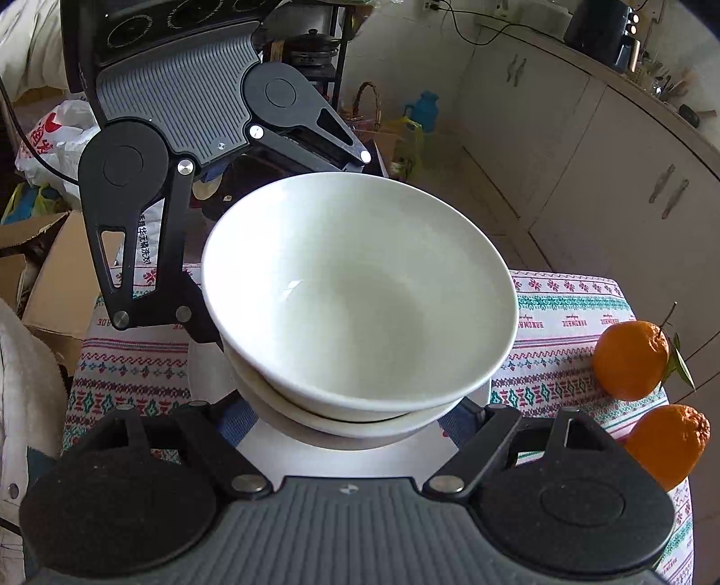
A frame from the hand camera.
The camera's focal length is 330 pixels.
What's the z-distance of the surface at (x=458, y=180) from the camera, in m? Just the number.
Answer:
1.485
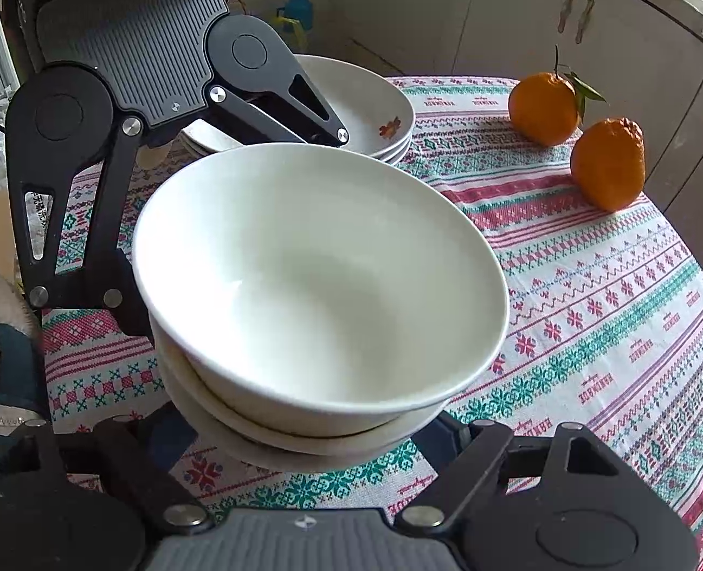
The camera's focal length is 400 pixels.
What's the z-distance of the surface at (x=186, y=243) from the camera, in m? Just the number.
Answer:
0.114
